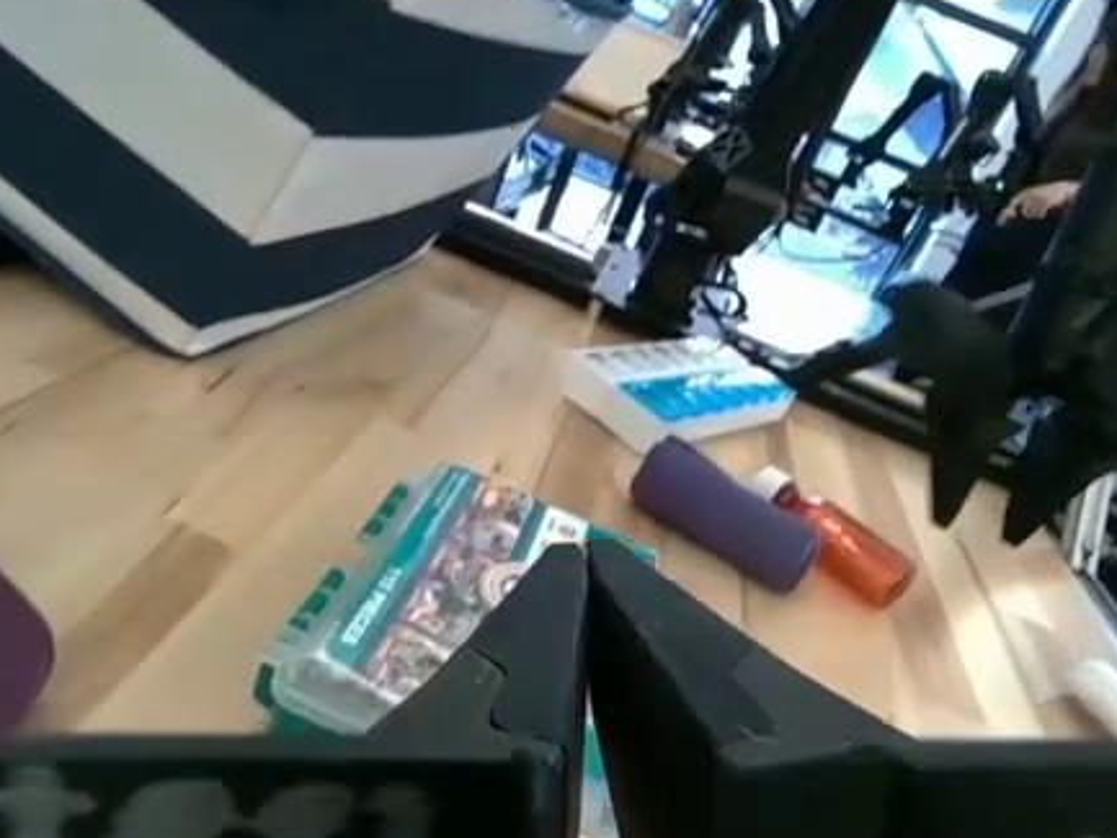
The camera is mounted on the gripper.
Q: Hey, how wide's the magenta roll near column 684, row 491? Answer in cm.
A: Maybe 3.9 centimetres.
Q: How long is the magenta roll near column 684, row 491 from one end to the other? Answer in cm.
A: It comes to about 10.8 centimetres.
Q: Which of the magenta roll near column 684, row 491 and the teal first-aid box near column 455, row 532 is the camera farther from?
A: The magenta roll is further.
